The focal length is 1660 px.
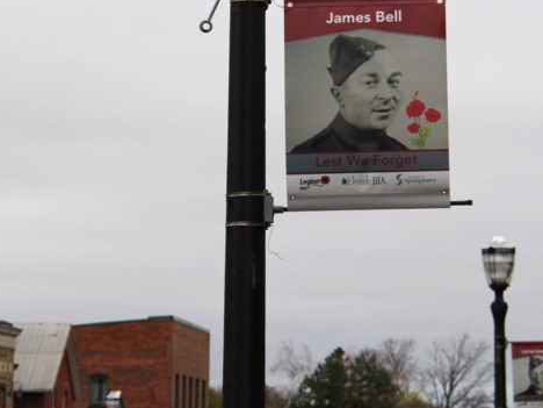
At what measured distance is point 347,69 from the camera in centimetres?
860

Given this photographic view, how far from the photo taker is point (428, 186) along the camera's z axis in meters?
8.66

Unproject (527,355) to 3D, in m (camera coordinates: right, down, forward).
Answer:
(4.22, 2.49, 27.37)

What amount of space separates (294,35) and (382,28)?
47 cm

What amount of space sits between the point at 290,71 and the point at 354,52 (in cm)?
35

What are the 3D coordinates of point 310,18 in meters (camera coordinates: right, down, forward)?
(0.20, -0.97, 8.69)

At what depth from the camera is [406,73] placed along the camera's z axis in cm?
868

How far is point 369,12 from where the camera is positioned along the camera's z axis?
873 centimetres

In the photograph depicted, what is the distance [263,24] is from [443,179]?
135 centimetres

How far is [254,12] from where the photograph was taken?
8.00 metres

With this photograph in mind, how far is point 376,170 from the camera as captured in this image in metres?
8.56

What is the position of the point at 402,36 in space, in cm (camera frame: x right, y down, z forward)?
(69, -88, 872)

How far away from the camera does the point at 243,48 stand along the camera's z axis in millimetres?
7929

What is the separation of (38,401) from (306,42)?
62173 millimetres

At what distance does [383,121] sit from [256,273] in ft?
4.26

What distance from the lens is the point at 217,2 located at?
8319 mm

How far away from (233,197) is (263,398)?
95 cm

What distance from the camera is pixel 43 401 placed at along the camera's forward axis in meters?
69.4
